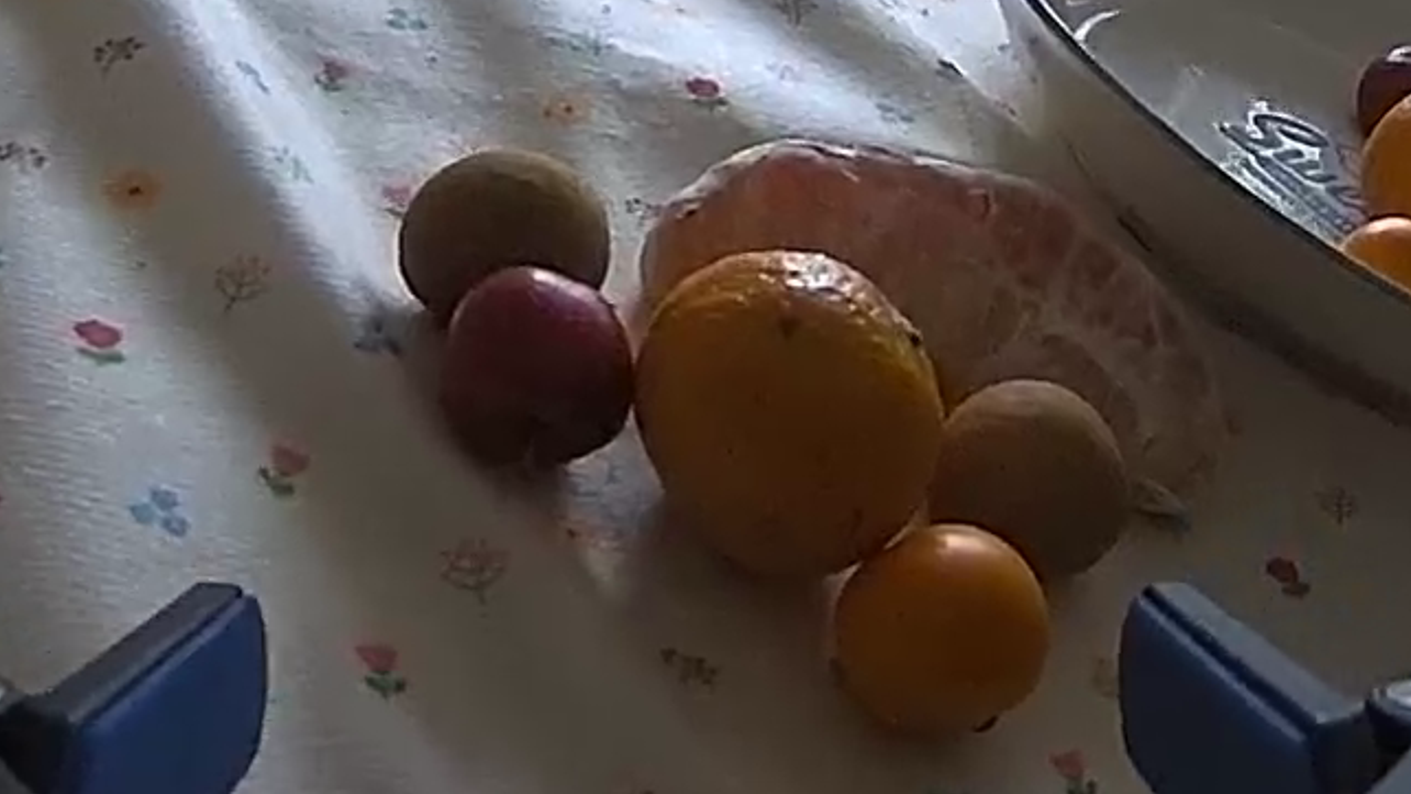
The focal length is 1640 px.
(1) With the tiny orange fruit at 941,630 as the reference, is the small red plum-like fruit at 535,366 to its left or right in the image?
Solution: Left
(2) Which side of the image would the small red plum-like fruit at 535,366 move toward on its way to the whole orange at 787,405, the left or the right?
Solution: Right
(3) Is the whole orange at 787,405 too wide to go between the gripper's fingers at their full opening of 2 in? Reply YES or NO.
Solution: NO
(4) Against the tiny orange fruit at 941,630, is the small red plum-like fruit at 535,366 down or up in the picture?
Solution: Up
(5) With the tiny orange fruit at 941,630 as the reference, is the whole orange at 787,405 down or up on screen?
Solution: Up
